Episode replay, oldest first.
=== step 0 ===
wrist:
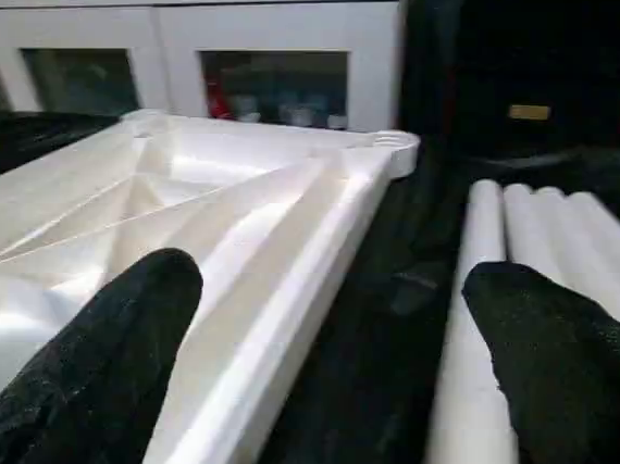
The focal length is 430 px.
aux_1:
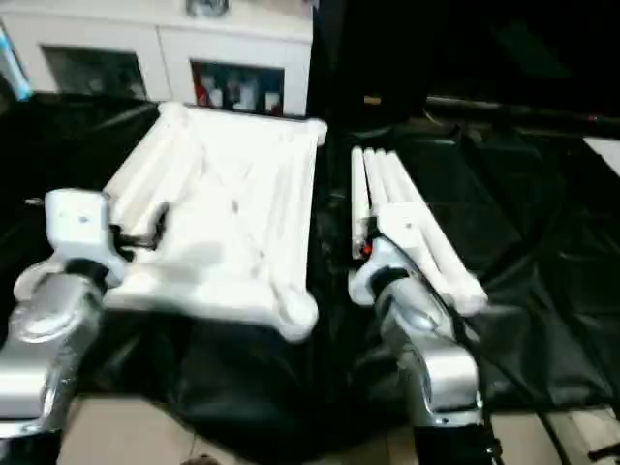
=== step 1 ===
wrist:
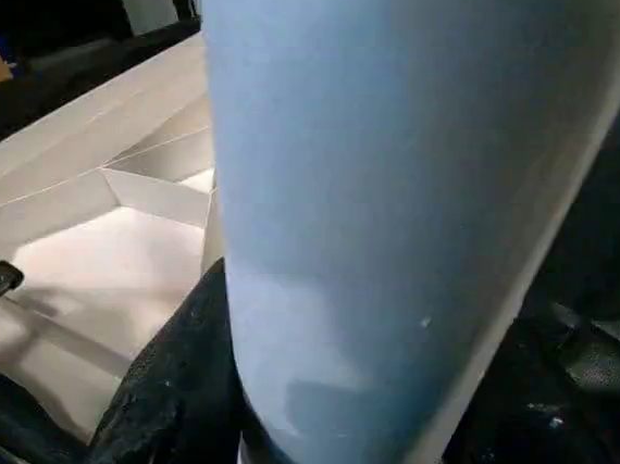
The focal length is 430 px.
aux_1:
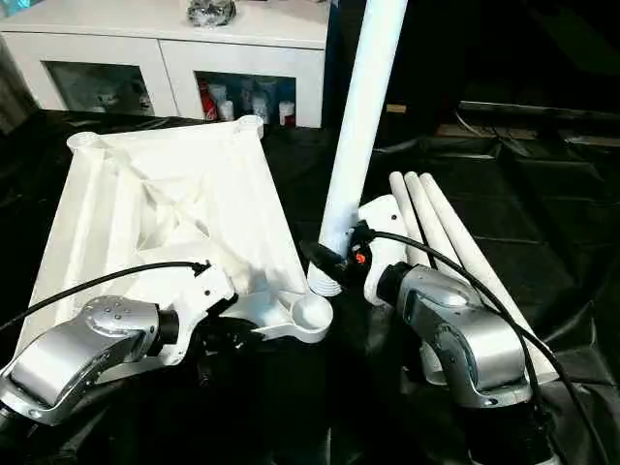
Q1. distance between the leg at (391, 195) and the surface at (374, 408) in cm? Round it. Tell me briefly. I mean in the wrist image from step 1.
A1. Just about 3 cm.

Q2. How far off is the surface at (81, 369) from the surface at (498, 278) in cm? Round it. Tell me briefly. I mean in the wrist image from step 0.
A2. About 8 cm.

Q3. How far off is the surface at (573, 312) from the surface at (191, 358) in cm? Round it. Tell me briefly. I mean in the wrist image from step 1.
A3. Just about 27 cm.

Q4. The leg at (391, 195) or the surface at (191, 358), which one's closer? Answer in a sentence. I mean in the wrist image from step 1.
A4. That would be the leg at (391, 195).

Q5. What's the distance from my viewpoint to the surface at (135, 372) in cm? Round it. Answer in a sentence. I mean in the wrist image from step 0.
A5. It's about 7 cm away.

